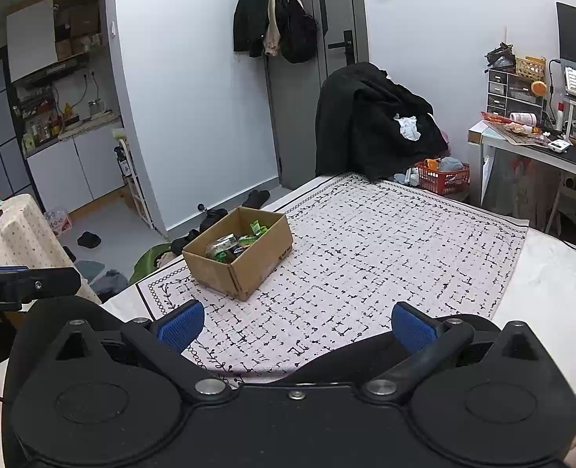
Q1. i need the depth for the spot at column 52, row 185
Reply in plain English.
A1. I'd estimate 1846 mm.

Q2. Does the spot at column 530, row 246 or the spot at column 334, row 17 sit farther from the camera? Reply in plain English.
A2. The spot at column 334, row 17, by depth.

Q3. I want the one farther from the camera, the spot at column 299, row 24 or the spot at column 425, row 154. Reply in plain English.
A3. The spot at column 299, row 24, I'd say.

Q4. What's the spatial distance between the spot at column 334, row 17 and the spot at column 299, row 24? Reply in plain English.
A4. It comes to 186 mm.

